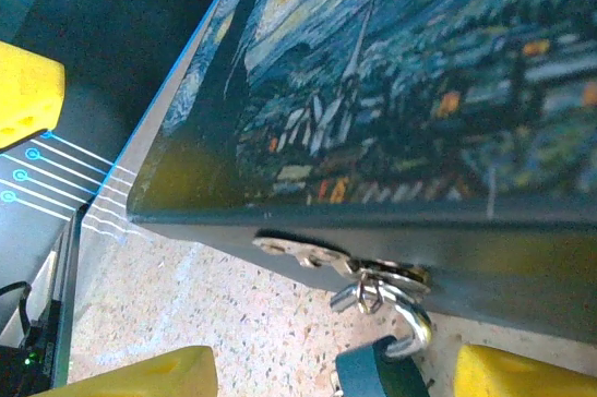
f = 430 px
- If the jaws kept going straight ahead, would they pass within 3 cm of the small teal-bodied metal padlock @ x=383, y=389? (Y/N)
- Y.
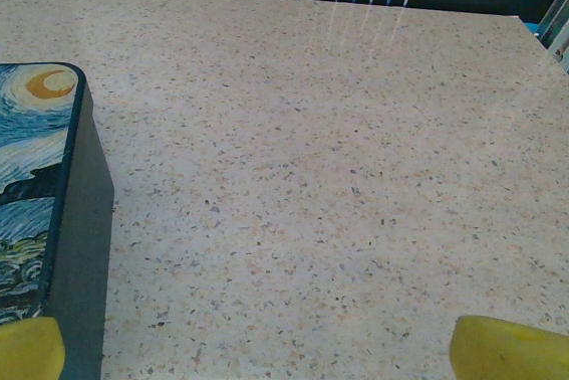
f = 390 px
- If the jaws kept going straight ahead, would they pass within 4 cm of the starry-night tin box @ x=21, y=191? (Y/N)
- N.
